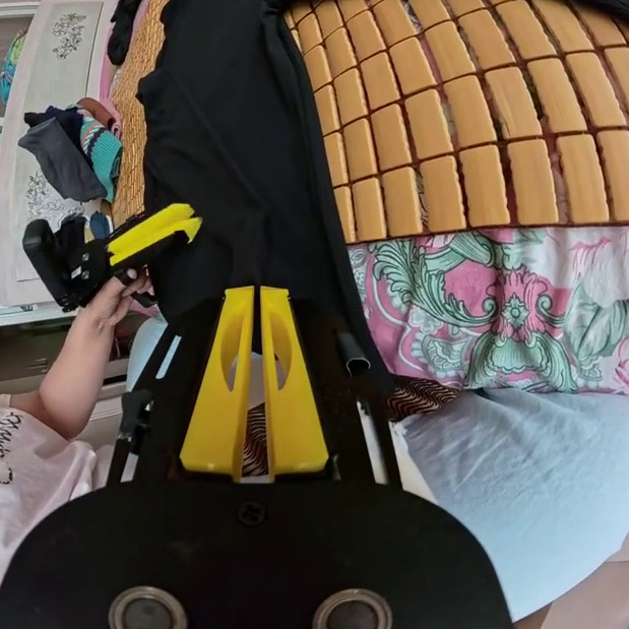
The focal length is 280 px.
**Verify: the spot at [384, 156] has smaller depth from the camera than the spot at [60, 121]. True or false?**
True.

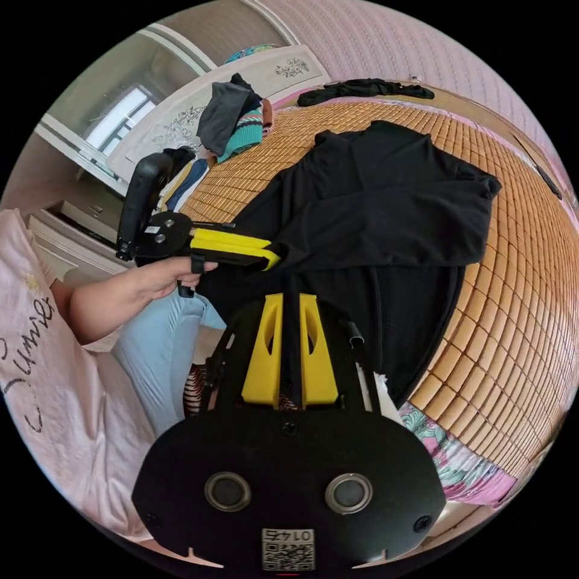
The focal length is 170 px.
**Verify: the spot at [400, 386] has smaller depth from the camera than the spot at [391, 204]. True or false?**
True.

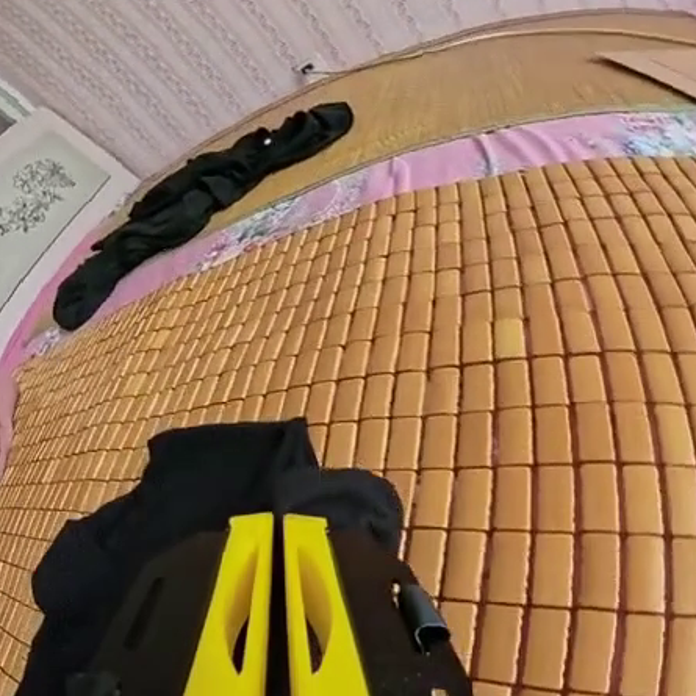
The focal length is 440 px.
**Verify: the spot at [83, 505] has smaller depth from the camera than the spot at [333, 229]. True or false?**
True.

